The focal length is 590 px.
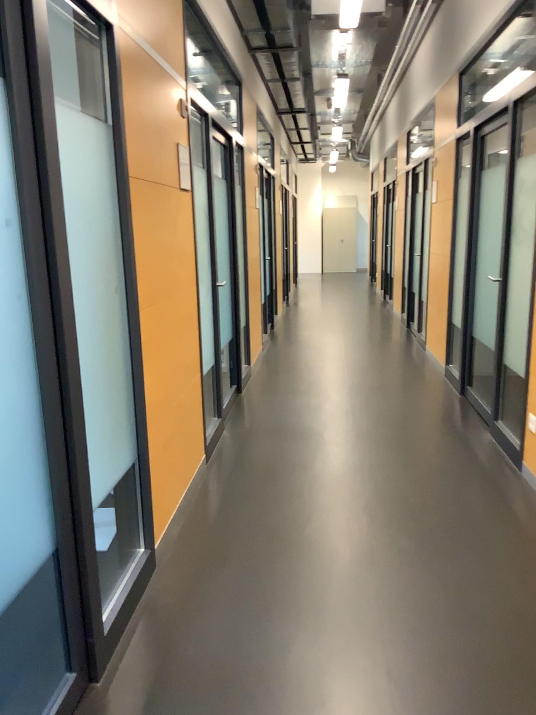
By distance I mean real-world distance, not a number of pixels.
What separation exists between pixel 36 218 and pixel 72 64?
1.73ft

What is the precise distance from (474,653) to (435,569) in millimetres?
482

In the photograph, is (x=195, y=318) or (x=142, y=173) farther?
(x=195, y=318)

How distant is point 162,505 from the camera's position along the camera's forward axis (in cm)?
258

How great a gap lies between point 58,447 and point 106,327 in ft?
1.77

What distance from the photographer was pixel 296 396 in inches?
194

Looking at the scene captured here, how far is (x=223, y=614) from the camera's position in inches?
85.4

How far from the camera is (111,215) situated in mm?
2121

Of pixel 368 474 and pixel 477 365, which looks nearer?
pixel 368 474

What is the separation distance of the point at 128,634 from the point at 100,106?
72.1 inches

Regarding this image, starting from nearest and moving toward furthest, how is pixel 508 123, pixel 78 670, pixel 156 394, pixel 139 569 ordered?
pixel 78 670, pixel 139 569, pixel 156 394, pixel 508 123

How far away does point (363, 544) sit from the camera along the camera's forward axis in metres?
2.62

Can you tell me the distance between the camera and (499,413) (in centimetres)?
372

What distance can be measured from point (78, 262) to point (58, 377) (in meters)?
0.35

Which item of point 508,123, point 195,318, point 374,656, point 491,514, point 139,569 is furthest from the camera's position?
point 508,123

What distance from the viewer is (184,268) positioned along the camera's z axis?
2891 millimetres

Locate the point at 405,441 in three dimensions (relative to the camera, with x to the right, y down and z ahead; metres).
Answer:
(0.88, 0.56, 3.84)

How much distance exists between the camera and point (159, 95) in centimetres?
250

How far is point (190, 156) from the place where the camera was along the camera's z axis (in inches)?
126

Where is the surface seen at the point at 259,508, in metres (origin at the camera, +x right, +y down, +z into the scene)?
(-0.05, 0.77, 2.99)

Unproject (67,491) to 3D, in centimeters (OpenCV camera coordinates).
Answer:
(-58, 39, 170)

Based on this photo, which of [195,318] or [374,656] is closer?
[374,656]

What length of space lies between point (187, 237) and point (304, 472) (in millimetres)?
1482
